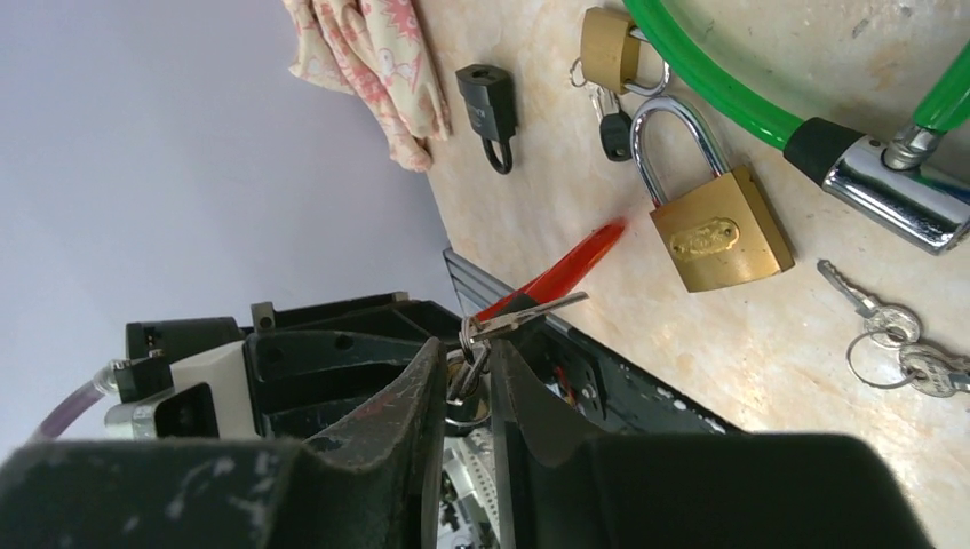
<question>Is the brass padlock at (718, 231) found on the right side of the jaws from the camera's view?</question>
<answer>Yep</answer>
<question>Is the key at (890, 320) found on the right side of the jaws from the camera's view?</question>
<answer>Yep</answer>
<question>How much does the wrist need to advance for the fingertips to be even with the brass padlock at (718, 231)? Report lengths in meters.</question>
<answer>Counting only the direction the gripper points, the brass padlock at (718, 231) is ahead of the jaw tips by 0.084m.</answer>
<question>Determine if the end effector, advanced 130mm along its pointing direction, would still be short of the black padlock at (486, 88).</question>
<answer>Yep</answer>
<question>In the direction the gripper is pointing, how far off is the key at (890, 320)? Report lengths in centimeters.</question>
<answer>Moving straight along its axis, the tool tip reaches the level of the key at (890, 320) after 2.8cm.</answer>
